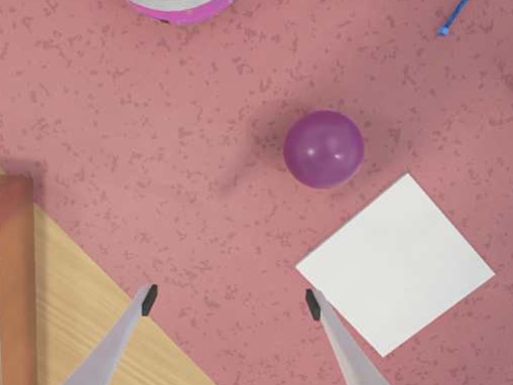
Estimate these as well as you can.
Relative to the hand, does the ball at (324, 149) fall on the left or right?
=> Right.
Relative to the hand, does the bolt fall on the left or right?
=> Right.
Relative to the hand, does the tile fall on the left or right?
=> Right.
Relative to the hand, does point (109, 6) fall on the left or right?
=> Left.
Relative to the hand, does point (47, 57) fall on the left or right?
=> Left.
